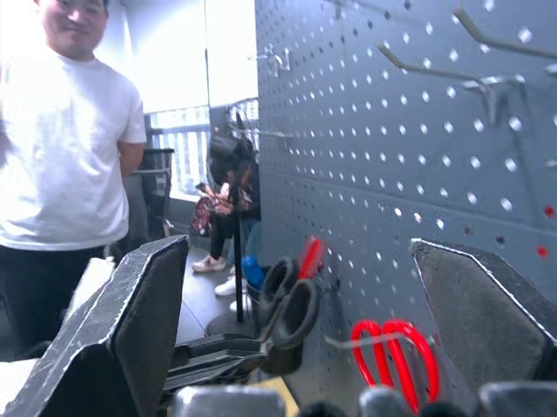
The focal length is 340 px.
Question: Along the viewing direction, how far away is pixel (480, 160) (cm)?
Answer: 22.4 cm

Question: Work out whether pixel (493, 139) or pixel (359, 91) is the more distant one.
Answer: pixel (359, 91)

Question: What's the distance between pixel (157, 243) and pixel (417, 175) (cm)?
Answer: 24.0 cm

Question: Say which is nearer to the lens: pixel (30, 99) or pixel (417, 175).
Answer: pixel (417, 175)

Question: Please report the distance between the lens and pixel (157, 243). In cm, please.
Answer: 9.2 cm

Question: What distance is pixel (57, 197) from the camera at (cm)?
Answer: 91.5 cm

